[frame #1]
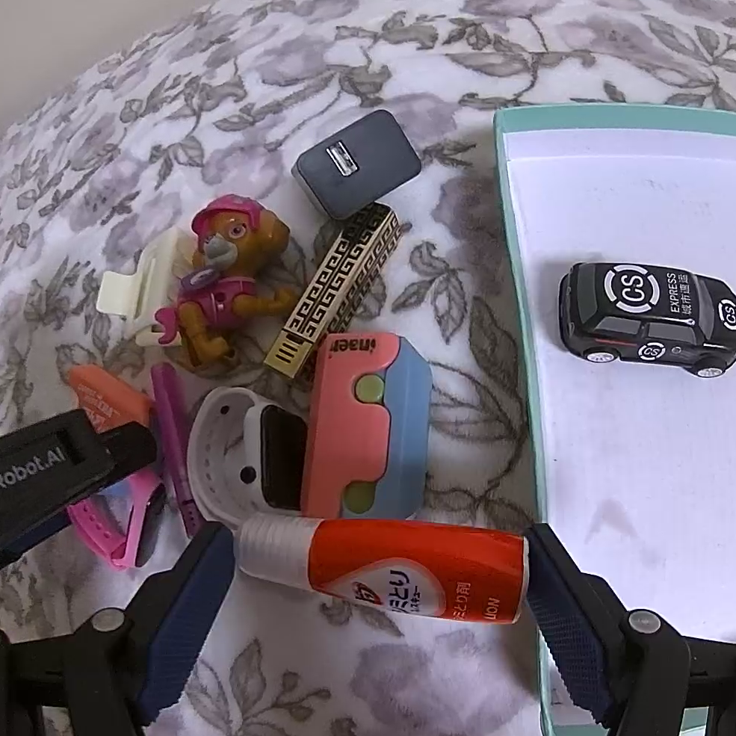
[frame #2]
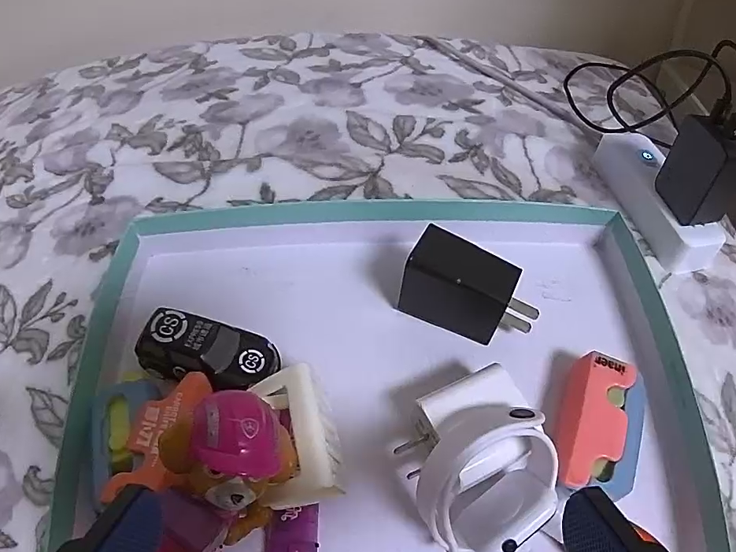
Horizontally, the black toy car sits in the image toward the left.
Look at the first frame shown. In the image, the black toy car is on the right.
